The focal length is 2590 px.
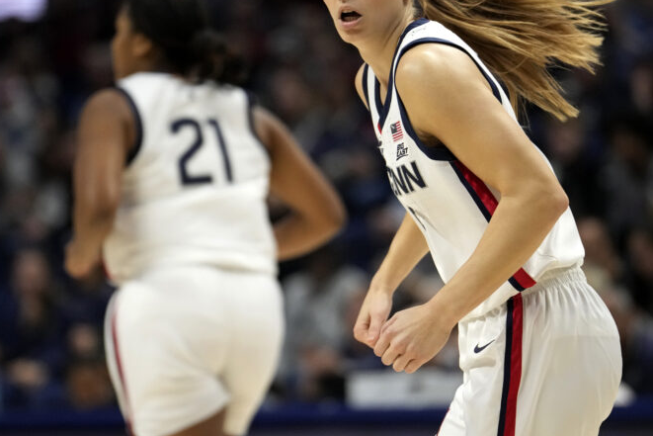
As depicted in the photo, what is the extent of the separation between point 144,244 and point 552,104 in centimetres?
249

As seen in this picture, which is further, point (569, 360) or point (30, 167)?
point (30, 167)

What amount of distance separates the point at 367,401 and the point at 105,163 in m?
3.69

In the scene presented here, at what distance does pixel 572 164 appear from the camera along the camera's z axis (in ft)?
57.6

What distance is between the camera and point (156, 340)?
8125 mm

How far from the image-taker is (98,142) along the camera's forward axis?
8.30 m

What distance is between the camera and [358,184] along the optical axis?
20.8 metres

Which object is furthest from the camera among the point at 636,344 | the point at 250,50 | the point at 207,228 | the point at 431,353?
the point at 250,50

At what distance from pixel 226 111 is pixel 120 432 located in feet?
8.94

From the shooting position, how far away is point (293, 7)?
99.2 ft

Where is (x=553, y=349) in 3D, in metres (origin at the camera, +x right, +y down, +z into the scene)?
(0.48, 0.27, 5.40)

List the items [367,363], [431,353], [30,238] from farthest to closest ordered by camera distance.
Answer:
[30,238]
[367,363]
[431,353]

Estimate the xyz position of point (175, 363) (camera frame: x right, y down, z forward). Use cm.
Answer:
(-47, 45, 810)

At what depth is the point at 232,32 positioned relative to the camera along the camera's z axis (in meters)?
28.9

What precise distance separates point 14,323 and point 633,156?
6.30 m

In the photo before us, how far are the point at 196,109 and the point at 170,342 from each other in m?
0.91

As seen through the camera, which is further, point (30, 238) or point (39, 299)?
point (30, 238)

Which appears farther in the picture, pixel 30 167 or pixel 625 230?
pixel 30 167

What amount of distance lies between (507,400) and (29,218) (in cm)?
1794

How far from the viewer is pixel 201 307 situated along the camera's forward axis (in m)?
8.21

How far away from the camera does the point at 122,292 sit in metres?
8.35

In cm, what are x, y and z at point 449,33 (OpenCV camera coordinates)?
(27, -40, 555)

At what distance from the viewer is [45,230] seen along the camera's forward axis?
22613mm
